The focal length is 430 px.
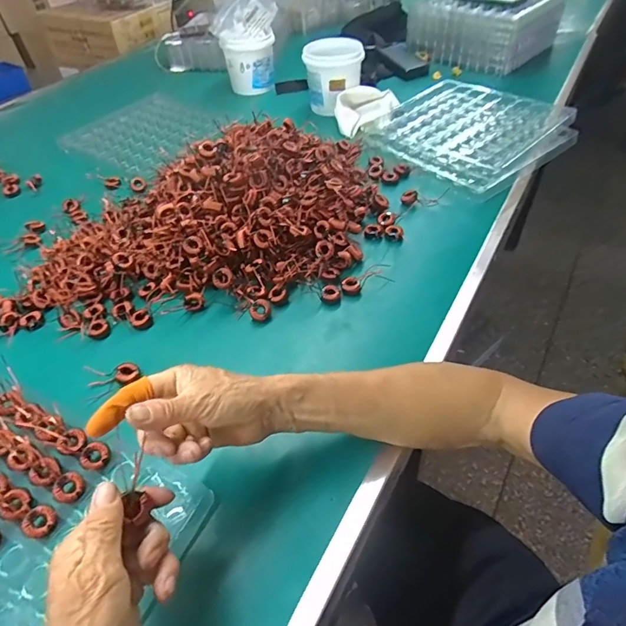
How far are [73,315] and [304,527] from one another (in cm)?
38.7

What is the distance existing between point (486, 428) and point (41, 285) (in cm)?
57.6

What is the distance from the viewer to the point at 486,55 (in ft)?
3.235

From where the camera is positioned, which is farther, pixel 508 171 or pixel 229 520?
pixel 508 171

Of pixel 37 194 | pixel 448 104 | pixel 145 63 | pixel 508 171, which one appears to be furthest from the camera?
pixel 145 63

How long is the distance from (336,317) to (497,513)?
77.6cm

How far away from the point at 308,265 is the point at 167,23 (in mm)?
1403

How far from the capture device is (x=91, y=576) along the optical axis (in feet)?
0.881

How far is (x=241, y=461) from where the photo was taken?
1.425ft

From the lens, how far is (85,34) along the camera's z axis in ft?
4.679

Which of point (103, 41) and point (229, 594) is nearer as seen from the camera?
point (229, 594)

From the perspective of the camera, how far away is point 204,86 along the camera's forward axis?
1090 millimetres

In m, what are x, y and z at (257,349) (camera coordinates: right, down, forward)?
(-0.068, 0.045, 0.533)

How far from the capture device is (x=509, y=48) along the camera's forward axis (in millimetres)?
958

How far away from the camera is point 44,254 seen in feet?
2.035

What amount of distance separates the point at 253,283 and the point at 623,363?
3.921ft

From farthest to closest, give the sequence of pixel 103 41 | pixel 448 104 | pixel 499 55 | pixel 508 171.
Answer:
pixel 103 41, pixel 499 55, pixel 448 104, pixel 508 171

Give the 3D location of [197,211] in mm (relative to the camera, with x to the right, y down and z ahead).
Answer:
(-160, -140, 599)

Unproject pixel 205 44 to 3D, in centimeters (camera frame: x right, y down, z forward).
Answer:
(-27.4, -68.4, 110.6)

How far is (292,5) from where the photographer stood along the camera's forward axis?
1.261 m

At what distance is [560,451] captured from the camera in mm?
318

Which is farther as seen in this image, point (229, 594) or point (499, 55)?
point (499, 55)

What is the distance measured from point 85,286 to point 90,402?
0.585ft
